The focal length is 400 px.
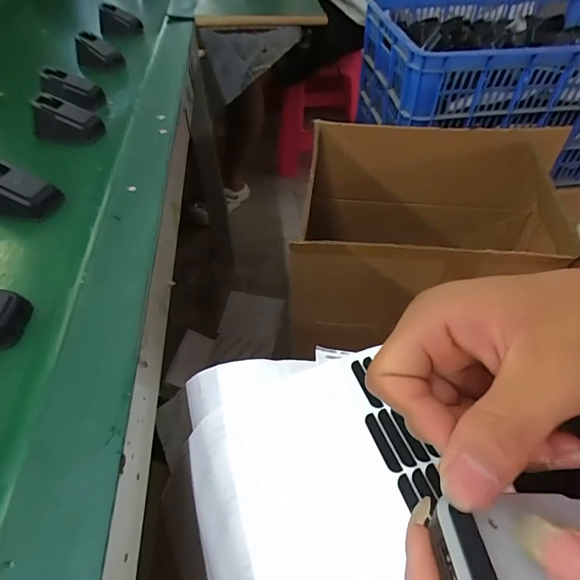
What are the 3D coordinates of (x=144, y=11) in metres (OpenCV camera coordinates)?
(-0.374, -0.718, 1.023)

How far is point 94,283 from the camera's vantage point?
305 mm

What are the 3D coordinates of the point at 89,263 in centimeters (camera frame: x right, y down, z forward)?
(-16.0, -2.1, 31.7)

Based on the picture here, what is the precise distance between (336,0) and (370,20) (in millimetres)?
480

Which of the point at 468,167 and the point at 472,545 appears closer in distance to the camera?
the point at 472,545

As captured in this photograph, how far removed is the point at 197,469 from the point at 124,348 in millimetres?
102

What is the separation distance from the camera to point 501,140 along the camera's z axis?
0.769 metres

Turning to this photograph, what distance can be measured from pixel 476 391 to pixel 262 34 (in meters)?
0.839

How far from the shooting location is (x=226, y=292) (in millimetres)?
1192

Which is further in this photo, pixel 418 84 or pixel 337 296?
pixel 418 84

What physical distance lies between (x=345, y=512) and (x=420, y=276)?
0.411m

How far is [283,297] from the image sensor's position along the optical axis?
122.2 centimetres

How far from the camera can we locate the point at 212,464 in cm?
26.9

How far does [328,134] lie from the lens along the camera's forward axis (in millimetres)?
794

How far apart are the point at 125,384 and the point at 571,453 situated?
0.750ft

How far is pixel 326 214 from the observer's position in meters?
0.937

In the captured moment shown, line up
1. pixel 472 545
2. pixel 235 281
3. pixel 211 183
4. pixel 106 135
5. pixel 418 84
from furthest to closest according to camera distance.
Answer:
1. pixel 235 281
2. pixel 211 183
3. pixel 418 84
4. pixel 106 135
5. pixel 472 545

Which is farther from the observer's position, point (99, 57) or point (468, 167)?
point (468, 167)

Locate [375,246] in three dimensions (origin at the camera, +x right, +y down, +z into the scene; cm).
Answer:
(11.9, -6.0, 55.0)

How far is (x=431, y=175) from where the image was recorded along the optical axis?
2.747 ft

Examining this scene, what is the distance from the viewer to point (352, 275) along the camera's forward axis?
59.5cm

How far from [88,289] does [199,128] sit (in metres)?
0.715

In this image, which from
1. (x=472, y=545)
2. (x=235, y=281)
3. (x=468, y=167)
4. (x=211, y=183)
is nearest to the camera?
(x=472, y=545)
